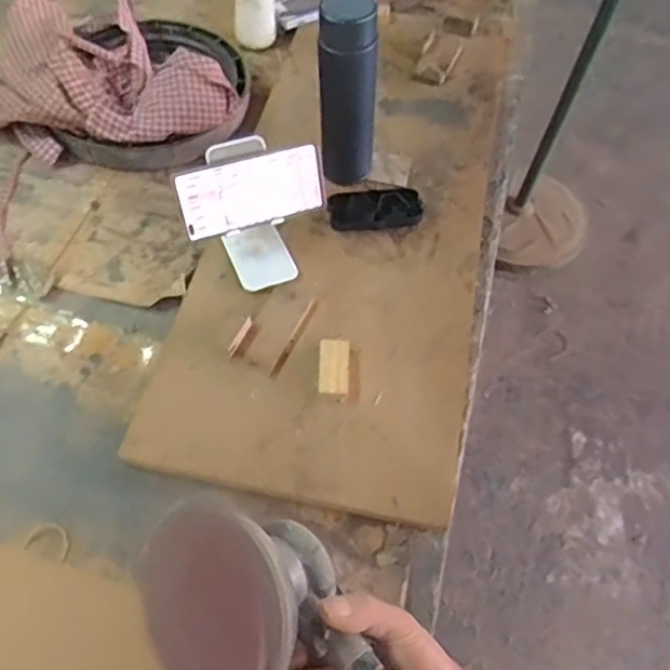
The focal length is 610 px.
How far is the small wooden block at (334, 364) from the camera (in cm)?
61.5
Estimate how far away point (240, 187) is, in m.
0.655
